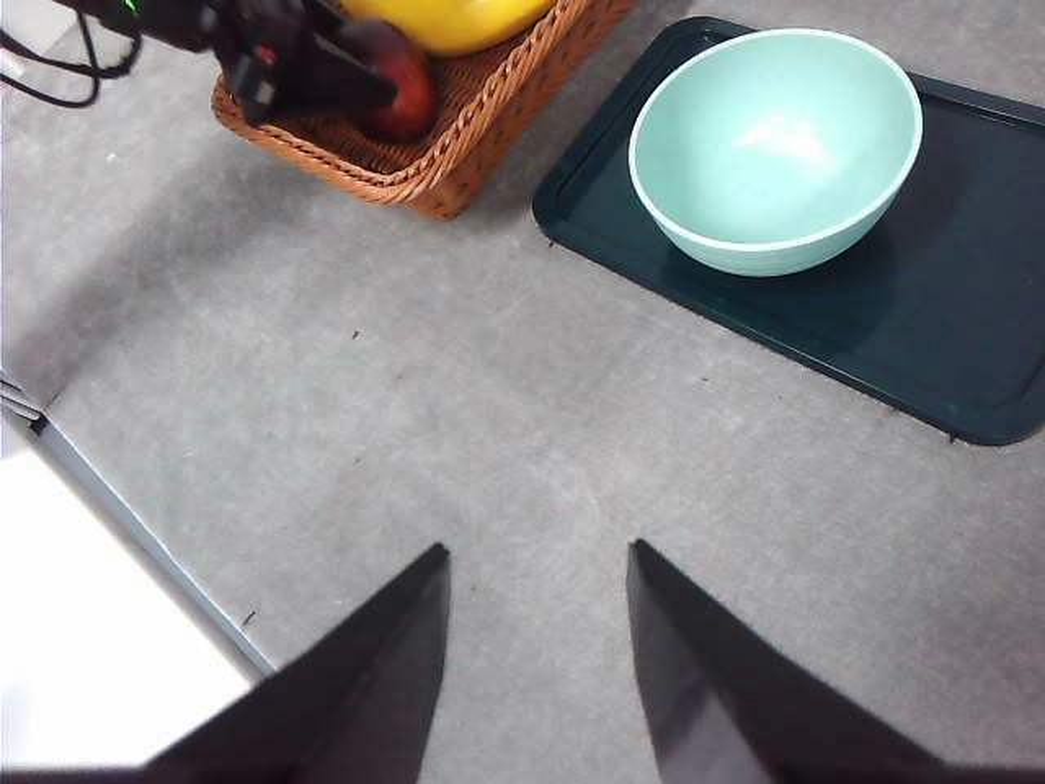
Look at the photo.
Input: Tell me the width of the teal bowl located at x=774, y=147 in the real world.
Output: About 4.8 inches.
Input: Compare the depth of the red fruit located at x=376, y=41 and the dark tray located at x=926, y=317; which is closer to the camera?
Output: The dark tray.
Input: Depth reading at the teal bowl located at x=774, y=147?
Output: About 14.6 inches.
